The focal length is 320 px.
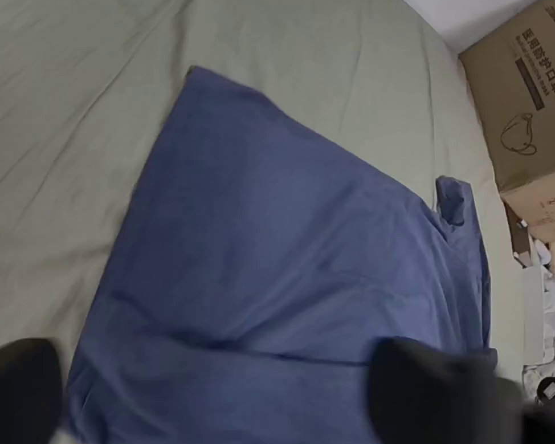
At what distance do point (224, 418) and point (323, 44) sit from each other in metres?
0.514

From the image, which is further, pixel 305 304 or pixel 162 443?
pixel 305 304

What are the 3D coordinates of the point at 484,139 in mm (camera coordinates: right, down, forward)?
(635, -228, 849)

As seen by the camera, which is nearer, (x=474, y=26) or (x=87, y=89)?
(x=87, y=89)

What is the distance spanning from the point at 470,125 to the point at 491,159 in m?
0.139

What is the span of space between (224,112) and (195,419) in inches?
11.29

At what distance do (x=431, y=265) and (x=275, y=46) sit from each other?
0.391m

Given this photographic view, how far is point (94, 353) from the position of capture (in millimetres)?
198

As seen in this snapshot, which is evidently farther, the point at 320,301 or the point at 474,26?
the point at 474,26

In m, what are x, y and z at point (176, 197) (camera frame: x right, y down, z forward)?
(-0.085, -0.021, 0.266)

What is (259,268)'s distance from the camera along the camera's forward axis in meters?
0.294

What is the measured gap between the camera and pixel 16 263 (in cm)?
18.1

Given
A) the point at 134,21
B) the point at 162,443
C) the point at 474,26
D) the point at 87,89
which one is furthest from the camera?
the point at 474,26

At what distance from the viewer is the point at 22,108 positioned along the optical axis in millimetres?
202

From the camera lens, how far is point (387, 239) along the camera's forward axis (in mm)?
415

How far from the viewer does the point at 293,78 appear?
39.6 cm

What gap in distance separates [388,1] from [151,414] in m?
1.042

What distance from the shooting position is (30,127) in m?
0.205

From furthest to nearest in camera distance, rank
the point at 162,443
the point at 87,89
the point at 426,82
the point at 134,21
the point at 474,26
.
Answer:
the point at 474,26, the point at 426,82, the point at 134,21, the point at 87,89, the point at 162,443

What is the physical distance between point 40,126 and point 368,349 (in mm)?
398

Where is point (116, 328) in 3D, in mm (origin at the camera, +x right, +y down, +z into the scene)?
(-116, 82, 212)

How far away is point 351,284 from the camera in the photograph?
14.07 inches

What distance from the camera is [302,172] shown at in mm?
355
